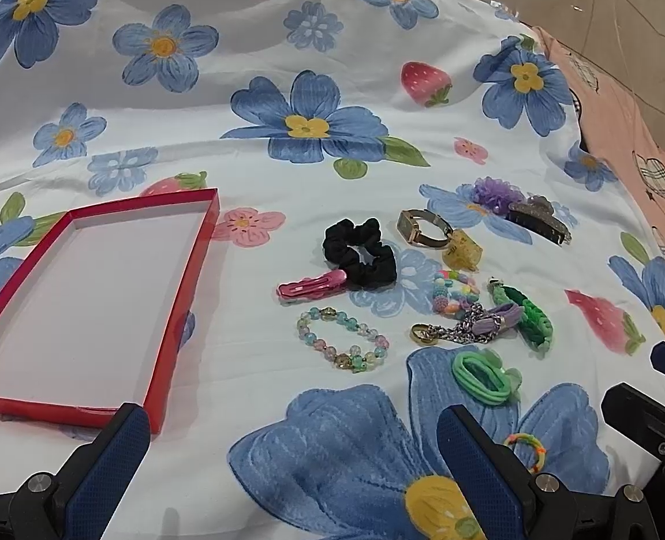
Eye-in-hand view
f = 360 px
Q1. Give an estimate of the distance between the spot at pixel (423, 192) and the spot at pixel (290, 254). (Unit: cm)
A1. Straight line: 23.6 cm.

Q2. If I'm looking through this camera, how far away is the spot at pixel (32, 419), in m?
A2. 0.161 m or so.

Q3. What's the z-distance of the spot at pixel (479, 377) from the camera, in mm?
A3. The camera is 220 mm from the spot at pixel (479, 377).

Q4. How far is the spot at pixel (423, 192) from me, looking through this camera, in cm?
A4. It's about 47.6 cm away.

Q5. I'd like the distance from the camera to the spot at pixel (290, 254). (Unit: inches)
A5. 13.2 in, roughly.

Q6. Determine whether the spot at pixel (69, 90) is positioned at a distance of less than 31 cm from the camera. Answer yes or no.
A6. no

